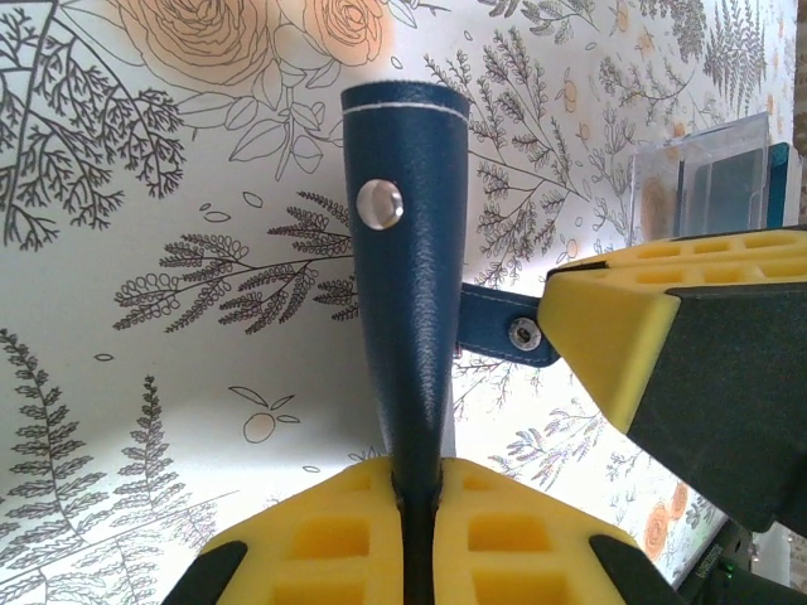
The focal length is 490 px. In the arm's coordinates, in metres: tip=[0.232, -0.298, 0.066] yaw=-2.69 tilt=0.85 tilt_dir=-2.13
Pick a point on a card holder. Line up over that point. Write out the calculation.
Card holder: at (410, 315)
Spot straight below the gripper: (283, 428)
Error right in the picture: about -0.016 m (as if seen from straight overhead; perspective puts the point's pixel right of the landing spot)
Error up in the picture: about 0.033 m
Picture right, in the arm's axes = (cos(yaw), sin(yaw)) = (cos(-2.69), sin(-2.69)) = (-0.900, -0.436)
Picture up, in the arm's axes = (-sin(yaw), cos(yaw)) = (0.436, -0.900)
Move = error right * picture right + error up * picture up = -0.016 * (-0.900, -0.436) + 0.033 * (0.436, -0.900) = (0.029, -0.023) m
New position = tip + move = (0.232, -0.298) + (0.029, -0.023) = (0.261, -0.321) m
Distance to move = sqrt(0.029^2 + (-0.023)^2) = 0.037 m
Lined up before moving (within 0.02 m)? 0.037 >= 0.02, so no
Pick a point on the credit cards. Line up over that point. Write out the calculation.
Credit cards: at (708, 183)
Spot straight below the gripper: (283, 428)
Error right in the picture: about 0.219 m
Error up in the picture: about 0.086 m
Picture right, in the arm's axes = (cos(yaw), sin(yaw)) = (cos(-2.69), sin(-2.69)) = (-0.900, -0.436)
Picture up, in the arm's axes = (-sin(yaw), cos(yaw)) = (0.436, -0.900)
Move = error right * picture right + error up * picture up = 0.219 * (-0.900, -0.436) + 0.086 * (0.436, -0.900) = (-0.160, -0.173) m
New position = tip + move = (0.232, -0.298) + (-0.160, -0.173) = (0.072, -0.471) m
Distance to move = sqrt((-0.160)^2 + (-0.173)^2) = 0.236 m
Lined up before moving (within 0.02 m)? 0.236 >= 0.02, so no
